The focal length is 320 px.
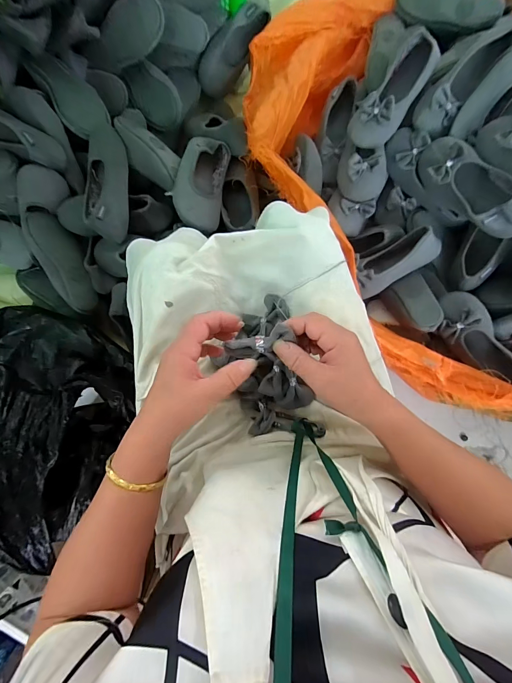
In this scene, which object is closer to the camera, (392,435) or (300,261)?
(392,435)

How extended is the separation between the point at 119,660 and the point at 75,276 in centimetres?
70.6

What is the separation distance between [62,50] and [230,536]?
1.055m

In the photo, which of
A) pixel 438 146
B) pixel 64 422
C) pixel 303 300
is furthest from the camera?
pixel 438 146

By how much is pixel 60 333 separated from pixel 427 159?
0.856 meters

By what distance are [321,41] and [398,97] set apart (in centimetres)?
26.0

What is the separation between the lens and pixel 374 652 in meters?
0.171

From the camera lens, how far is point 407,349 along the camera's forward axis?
0.586m

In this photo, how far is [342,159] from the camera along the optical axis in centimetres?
71.4

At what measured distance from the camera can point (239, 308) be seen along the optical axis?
0.456 meters

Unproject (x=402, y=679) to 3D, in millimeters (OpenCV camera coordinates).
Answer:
(74, 171, 162)

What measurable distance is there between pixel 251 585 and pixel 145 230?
67.5cm

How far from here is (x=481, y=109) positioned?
0.632 meters

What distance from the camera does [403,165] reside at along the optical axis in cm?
68.0

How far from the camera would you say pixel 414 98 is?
0.662 m

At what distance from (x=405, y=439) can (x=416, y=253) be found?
47.0 cm

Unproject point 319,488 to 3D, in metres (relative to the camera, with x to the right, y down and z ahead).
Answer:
(0.059, 0.137, 0.296)

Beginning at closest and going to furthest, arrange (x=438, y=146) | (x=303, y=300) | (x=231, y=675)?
(x=231, y=675), (x=303, y=300), (x=438, y=146)

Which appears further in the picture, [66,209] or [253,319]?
[66,209]

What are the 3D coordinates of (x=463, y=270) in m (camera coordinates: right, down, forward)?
(0.436, -0.149, 0.670)

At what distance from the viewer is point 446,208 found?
0.683 m

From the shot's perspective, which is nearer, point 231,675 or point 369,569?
point 231,675

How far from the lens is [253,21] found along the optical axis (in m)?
0.760
